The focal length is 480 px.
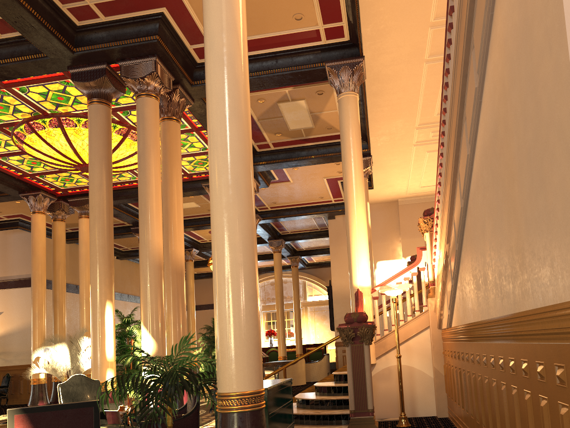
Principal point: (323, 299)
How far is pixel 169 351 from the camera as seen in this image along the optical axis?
8094mm

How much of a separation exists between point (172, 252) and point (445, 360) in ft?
15.9

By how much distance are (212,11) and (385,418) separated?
5967 mm

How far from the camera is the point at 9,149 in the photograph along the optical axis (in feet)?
36.2

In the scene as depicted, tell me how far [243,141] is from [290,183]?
1119 centimetres

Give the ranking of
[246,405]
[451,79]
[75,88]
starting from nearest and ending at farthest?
[246,405]
[451,79]
[75,88]

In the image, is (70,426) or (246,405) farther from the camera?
(70,426)

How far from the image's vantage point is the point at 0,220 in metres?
16.2

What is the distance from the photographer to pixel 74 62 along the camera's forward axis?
298 inches

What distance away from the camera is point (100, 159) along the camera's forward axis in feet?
25.2

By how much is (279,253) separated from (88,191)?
27.7 ft

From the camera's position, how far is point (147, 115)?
7615 millimetres

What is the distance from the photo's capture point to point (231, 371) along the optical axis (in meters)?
3.56

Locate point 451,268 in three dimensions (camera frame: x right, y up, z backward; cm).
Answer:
(157, 39, -597)

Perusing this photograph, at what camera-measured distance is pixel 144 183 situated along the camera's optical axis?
7.51 meters

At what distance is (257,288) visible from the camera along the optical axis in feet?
12.3

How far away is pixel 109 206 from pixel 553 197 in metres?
7.03

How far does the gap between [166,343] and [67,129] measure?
515cm

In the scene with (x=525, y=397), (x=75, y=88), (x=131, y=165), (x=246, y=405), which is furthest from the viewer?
(x=131, y=165)

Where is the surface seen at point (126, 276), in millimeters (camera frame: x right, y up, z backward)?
(-9384, 1122, -23010)

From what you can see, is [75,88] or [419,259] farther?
[75,88]

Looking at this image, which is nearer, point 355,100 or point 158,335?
point 158,335

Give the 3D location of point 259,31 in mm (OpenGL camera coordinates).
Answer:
(-1057, 4222, -7609)
